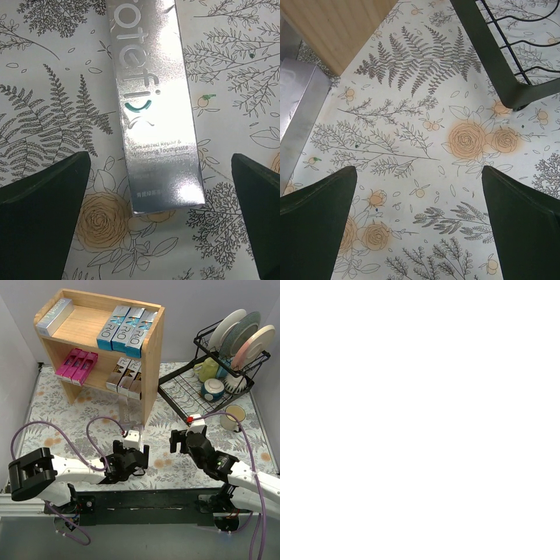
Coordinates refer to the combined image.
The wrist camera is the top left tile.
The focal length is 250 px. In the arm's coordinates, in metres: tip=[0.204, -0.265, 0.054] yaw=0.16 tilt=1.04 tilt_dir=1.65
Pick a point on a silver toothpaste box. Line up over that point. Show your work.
Silver toothpaste box: pixel (151, 89)
Spot straight below the gripper: (159, 159)
Error right in the picture ≈ -0.006 m
Error up in the picture ≈ 0.042 m
Picture right, in the arm's axes = (cos(yaw), sin(yaw)) = (cos(0.16), sin(0.16)) = (0.987, 0.159)
Picture up, in the arm's axes = (-sin(yaw), cos(yaw)) = (-0.159, 0.987)
Move = error right * picture right + error up * picture up = -0.006 * (0.987, 0.159) + 0.042 * (-0.159, 0.987) = (-0.013, 0.041) m
New position = tip + move = (0.204, -0.265) + (-0.013, 0.041) = (0.191, -0.224) m
Length of the move = sqrt((-0.013)^2 + 0.041^2) = 0.043 m
Lined up already (within 0.02 m)? 0.043 >= 0.02, so no
